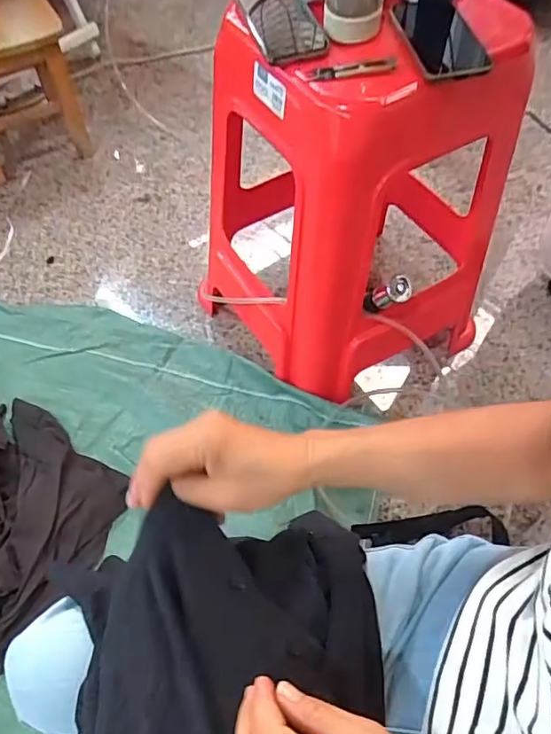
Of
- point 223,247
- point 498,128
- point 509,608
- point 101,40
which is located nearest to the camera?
point 509,608

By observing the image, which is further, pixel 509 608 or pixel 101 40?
pixel 101 40

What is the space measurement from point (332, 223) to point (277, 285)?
0.40m

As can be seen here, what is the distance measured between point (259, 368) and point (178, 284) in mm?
306

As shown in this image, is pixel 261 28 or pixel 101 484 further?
pixel 261 28

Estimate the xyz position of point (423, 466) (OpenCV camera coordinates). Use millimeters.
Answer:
(107, 76, 391)

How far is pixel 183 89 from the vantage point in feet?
5.22

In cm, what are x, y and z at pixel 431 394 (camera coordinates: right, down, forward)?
(28.4, 6.1, 102.1)

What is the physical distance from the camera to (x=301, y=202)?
77.6cm

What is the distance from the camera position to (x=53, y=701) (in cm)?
36.2

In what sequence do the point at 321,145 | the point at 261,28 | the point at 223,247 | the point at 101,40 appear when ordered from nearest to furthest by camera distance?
1. the point at 321,145
2. the point at 223,247
3. the point at 261,28
4. the point at 101,40

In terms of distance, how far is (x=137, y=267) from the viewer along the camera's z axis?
1.21 meters

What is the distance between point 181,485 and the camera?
375 millimetres

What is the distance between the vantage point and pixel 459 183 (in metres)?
1.42

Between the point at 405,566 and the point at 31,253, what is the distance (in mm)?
1081

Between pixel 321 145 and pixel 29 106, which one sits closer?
pixel 321 145

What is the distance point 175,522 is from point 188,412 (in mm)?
630

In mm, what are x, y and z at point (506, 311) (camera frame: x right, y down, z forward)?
(457, -94, 1154)

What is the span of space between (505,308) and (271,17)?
841 millimetres

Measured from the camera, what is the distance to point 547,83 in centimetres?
166.6

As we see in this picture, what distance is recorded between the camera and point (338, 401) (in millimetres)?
937

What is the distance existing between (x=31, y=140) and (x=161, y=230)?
46.4 centimetres

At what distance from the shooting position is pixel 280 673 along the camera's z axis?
0.35m
